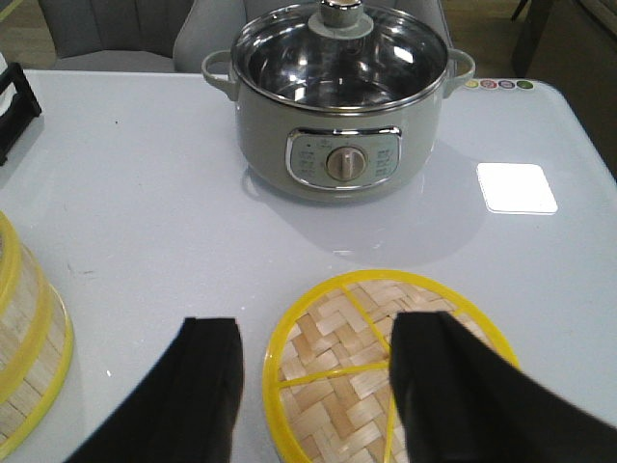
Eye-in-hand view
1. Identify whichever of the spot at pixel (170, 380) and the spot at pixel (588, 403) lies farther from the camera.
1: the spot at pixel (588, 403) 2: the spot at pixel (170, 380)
1
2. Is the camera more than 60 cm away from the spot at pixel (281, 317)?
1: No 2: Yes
1
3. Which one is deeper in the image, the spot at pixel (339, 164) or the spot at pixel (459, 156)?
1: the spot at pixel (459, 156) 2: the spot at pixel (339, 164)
1
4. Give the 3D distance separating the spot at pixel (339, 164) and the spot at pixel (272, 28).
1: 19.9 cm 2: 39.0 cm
1
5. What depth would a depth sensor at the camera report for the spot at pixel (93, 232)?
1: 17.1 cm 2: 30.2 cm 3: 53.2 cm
3
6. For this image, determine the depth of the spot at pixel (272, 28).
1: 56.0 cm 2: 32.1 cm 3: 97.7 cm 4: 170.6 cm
1
